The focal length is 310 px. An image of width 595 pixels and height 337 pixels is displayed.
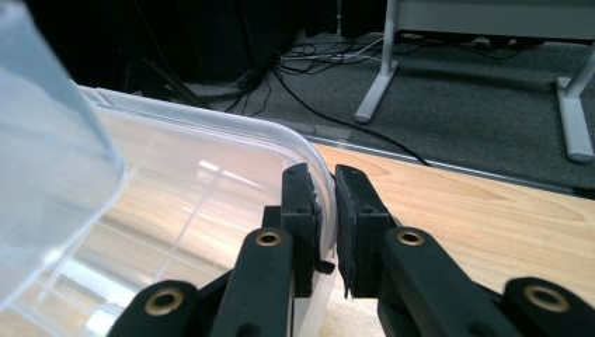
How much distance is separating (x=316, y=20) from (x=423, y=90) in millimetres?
853

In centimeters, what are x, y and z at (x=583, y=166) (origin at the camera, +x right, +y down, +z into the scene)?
(99.4, -0.7, 105.2)

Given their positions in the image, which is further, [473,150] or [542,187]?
[473,150]

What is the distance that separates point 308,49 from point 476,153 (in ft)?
3.77

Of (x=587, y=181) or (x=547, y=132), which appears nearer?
(x=587, y=181)

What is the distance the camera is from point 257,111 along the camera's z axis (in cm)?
148.4

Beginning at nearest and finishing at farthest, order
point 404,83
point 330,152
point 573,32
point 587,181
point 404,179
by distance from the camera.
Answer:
point 404,179, point 330,152, point 587,181, point 573,32, point 404,83

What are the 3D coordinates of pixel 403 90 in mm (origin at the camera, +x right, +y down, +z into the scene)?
(507, -371, 1448)

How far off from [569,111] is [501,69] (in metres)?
0.39

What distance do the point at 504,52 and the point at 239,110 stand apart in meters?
1.39

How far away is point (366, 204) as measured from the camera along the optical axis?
0.08 m

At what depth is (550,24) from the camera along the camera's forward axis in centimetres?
113.7

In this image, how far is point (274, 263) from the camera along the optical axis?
6.2cm

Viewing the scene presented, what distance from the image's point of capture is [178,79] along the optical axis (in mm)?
1405

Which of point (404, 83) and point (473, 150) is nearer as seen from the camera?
point (473, 150)

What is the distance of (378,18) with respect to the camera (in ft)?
5.72

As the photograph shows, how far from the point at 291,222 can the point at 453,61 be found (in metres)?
1.79

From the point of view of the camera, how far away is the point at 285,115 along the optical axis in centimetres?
143.6

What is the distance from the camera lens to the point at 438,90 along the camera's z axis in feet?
4.65

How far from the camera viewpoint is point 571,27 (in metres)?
1.12

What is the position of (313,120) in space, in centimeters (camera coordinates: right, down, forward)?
(7.6, -22.0, 139.0)

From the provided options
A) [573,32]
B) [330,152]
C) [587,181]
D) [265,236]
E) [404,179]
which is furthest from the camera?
[573,32]

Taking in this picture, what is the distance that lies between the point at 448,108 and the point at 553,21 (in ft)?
1.49
